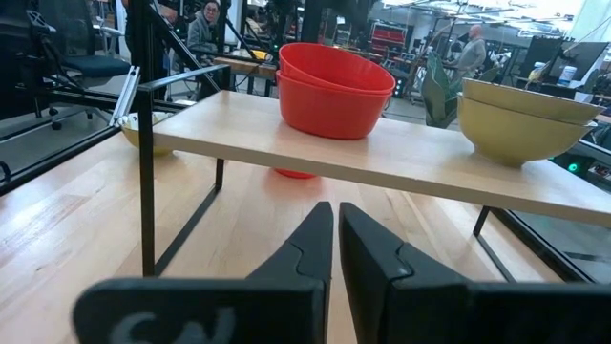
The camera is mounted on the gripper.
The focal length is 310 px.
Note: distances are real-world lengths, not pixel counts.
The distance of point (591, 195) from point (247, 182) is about 42 cm.
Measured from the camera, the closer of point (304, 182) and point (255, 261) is point (255, 261).
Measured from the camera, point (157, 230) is 36 cm away.
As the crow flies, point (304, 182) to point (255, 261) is 22 cm.
